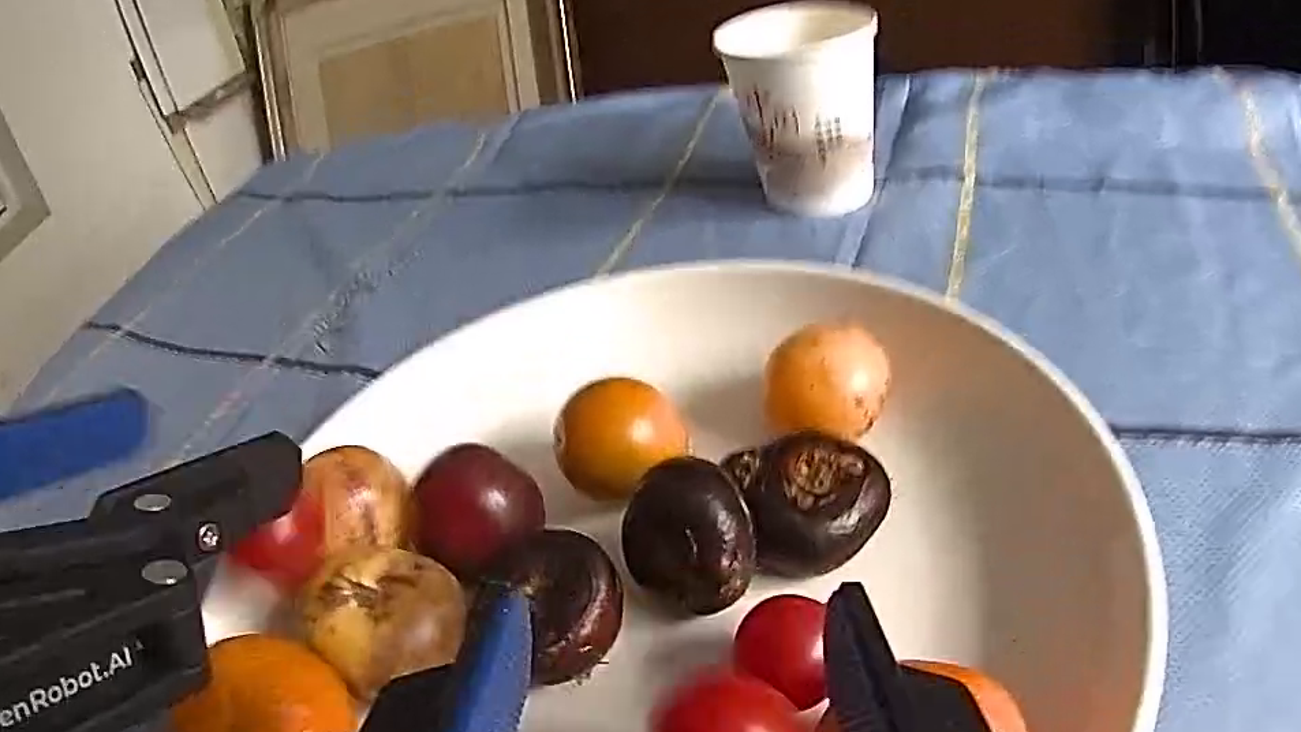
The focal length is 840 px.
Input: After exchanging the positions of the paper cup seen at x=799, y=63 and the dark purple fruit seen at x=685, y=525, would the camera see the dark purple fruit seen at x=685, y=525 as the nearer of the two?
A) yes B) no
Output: B) no
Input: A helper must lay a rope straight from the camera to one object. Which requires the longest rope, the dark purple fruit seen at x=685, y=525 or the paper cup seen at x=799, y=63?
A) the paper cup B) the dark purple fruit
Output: A) the paper cup
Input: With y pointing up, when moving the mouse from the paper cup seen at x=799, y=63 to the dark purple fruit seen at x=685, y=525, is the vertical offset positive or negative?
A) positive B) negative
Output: B) negative
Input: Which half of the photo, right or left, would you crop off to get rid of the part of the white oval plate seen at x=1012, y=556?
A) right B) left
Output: A) right
